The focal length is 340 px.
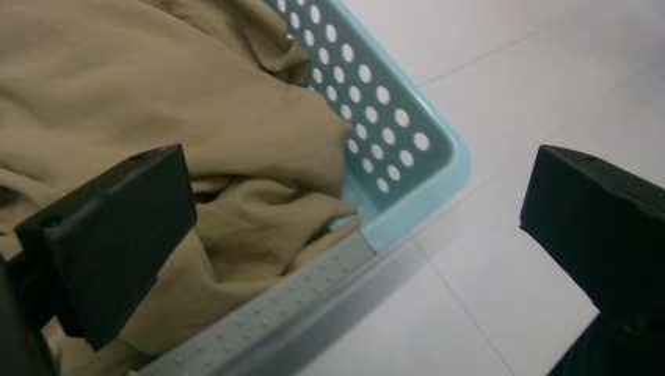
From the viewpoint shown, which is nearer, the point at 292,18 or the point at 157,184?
the point at 157,184

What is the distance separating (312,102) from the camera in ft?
0.545

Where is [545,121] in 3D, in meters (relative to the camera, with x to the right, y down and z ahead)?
(0.181, -0.057, 0.288)

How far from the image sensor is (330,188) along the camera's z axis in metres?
0.170

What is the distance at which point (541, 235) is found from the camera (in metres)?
0.084

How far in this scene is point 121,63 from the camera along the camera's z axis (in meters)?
0.154

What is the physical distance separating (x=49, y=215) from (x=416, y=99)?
0.449 ft

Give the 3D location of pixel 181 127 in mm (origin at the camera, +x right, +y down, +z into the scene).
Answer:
(-63, -25, 141)

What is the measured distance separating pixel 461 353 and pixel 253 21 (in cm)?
22.2

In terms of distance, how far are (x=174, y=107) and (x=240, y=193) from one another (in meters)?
0.052

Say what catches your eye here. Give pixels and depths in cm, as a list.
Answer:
- cloth (156,101): 14.5 cm

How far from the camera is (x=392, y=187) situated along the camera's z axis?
193 millimetres

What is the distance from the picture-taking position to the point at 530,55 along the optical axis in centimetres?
32.3

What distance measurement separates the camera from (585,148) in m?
0.285

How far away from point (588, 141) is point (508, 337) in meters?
0.194

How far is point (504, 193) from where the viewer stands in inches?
9.64

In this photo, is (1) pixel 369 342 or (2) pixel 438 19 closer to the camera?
(1) pixel 369 342

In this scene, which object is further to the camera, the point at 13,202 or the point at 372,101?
the point at 372,101
